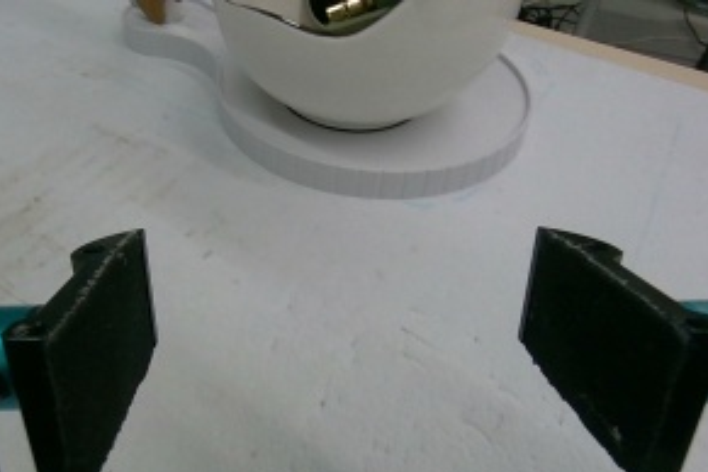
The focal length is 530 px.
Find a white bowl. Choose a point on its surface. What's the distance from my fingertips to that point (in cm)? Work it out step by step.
Where the fingertips would meet: pixel (337, 322), depth ≈ 11.2 cm
White bowl: pixel (366, 79), depth ≈ 20.7 cm
Forward = object depth - fingertip depth = 20.7 - 11.2 = 9.5 cm
Right of the fingertips ≈ 1.9 cm
Down from the fingertips ≈ -9.0 cm
Distance = √(forward² + right² + down²) = √(9.5² + 1.9² + (-9.0)²) = 13.2 cm
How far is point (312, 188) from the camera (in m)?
0.244
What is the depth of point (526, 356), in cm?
18.7
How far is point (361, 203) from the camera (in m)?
0.239
